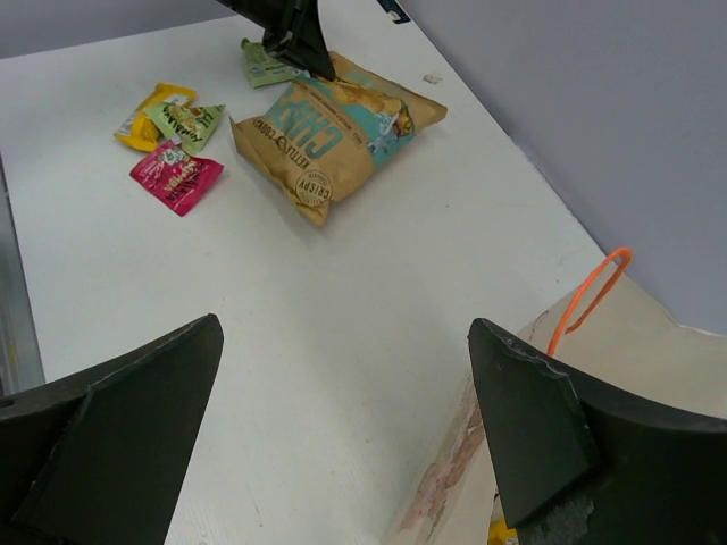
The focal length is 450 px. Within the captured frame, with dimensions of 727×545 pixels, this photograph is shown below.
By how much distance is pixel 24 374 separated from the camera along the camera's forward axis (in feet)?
1.555

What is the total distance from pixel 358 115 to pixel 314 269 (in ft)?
0.700

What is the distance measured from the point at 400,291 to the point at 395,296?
0.010 metres

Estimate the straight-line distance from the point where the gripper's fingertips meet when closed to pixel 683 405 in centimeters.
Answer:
30.5

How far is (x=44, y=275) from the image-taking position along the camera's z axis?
0.524 meters

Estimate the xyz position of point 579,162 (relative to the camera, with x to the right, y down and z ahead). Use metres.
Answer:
(0.305, -0.164, 0.624)

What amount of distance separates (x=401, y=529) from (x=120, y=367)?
37.5 cm

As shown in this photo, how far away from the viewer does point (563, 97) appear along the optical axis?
1.989ft

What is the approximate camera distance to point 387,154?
0.607m

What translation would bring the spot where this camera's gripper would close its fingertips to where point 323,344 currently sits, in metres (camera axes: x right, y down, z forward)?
(-0.041, 0.060, 0.371)

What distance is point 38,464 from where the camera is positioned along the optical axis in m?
0.066

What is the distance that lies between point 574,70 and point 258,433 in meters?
0.593

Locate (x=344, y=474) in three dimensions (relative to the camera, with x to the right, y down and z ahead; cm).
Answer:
(-2.0, 20.1, 45.8)

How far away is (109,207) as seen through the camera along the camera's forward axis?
576 mm

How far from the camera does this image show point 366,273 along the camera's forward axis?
22.46 inches

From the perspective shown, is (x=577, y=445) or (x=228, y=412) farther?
(x=228, y=412)

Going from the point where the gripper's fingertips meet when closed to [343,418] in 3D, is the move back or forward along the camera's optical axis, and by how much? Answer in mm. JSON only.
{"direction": "forward", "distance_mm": 334}

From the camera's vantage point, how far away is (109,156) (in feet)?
2.011

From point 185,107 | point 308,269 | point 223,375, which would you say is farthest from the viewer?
point 185,107

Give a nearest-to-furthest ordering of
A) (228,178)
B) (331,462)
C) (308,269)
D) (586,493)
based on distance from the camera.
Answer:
(586,493), (331,462), (308,269), (228,178)

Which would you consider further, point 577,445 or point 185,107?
point 185,107

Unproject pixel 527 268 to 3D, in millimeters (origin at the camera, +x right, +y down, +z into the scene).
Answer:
(222, -15, 601)

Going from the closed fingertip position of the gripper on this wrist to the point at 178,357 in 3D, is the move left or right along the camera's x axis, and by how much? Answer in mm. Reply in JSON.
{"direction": "left", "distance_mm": 42}

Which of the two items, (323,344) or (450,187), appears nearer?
(323,344)

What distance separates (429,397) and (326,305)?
163mm

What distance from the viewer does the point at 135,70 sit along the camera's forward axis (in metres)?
0.694

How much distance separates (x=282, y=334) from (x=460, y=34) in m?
0.584
